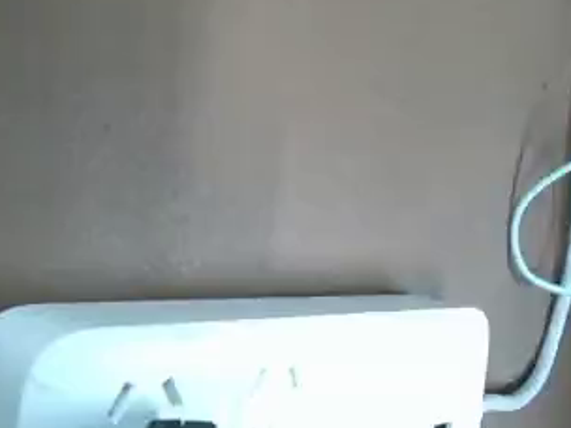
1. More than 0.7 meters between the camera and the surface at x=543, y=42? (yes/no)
No
